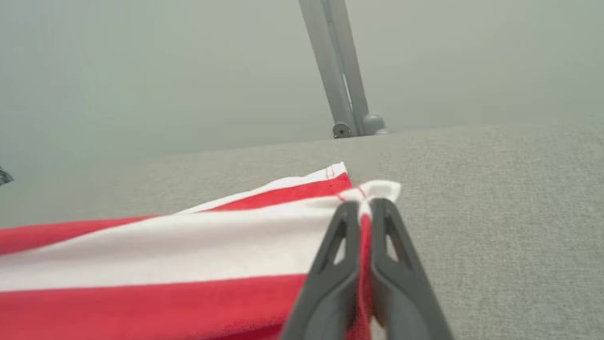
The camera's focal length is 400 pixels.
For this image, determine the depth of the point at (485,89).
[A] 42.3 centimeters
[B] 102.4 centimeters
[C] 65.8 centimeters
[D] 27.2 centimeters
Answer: C
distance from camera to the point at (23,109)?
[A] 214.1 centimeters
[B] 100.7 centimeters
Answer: B
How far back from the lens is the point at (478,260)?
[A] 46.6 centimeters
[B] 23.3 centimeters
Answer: B
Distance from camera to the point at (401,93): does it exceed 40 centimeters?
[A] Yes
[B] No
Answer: A
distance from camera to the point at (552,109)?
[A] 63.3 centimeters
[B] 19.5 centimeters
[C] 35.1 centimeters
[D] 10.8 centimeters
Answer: A
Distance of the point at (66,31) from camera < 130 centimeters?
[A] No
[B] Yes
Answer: B
